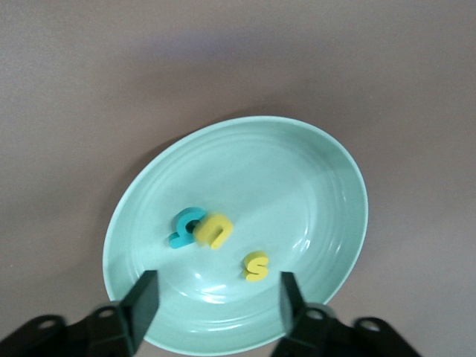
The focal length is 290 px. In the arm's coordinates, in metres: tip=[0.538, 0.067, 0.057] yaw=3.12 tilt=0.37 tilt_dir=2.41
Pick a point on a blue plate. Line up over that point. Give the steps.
Blue plate: pixel (288, 186)
Spot straight below the gripper: (205, 241)
Offset right in the image ≈ 0.067 m
Offset up in the image ≈ 0.030 m
Image right, in the arm's axes = (cos(yaw), sin(yaw)) = (cos(3.12), sin(3.12)) = (-1.000, 0.022)
Image up, in the arm's axes = (-sin(yaw), cos(yaw)) = (-0.022, -1.000)
Move = offset right * image right + offset up * image up = 0.067 * (-1.000, 0.022) + 0.030 * (-0.022, -1.000) = (-0.068, -0.029) m
Goal = tip + move = (0.538, 0.067) + (-0.068, -0.029) = (0.470, 0.038) m
Distance to move = sqrt((-0.068)^2 + (-0.029)^2) = 0.074 m
Lined up already (within 0.02 m)? 0.074 >= 0.02, so no
